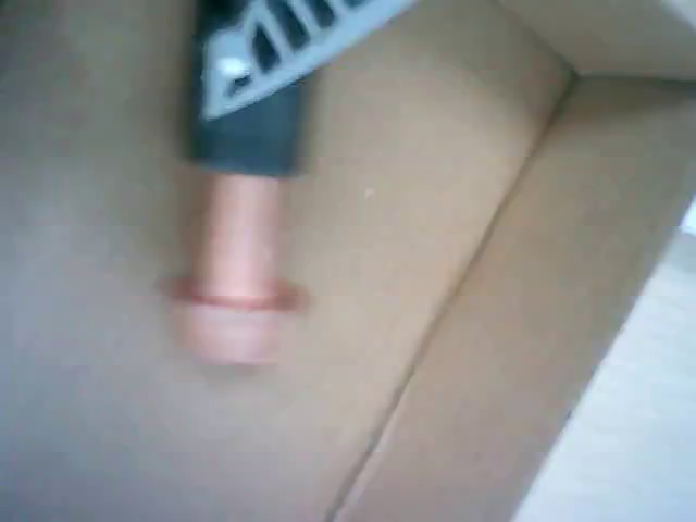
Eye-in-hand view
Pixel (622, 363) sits 150 mm from the camera.
